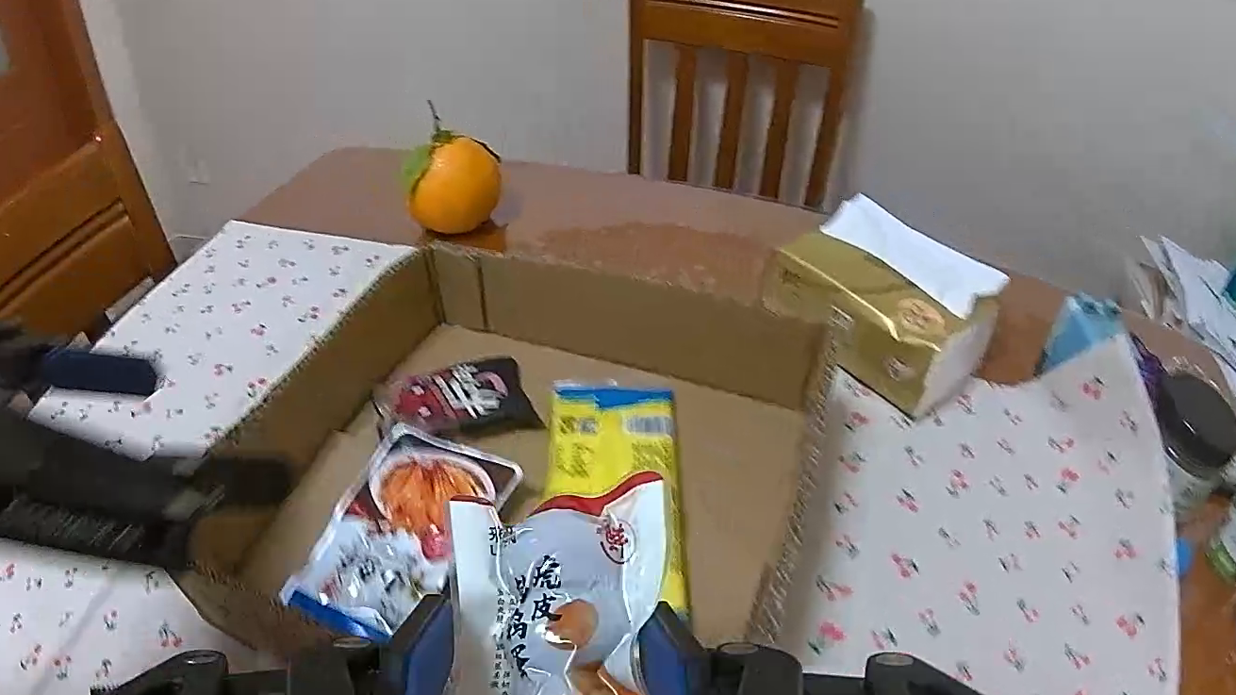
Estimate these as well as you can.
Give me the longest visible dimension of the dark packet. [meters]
I make the dark packet about 0.084 m.

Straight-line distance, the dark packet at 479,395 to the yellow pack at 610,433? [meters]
It's about 0.078 m.

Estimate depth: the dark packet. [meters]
I'd estimate 0.385 m.

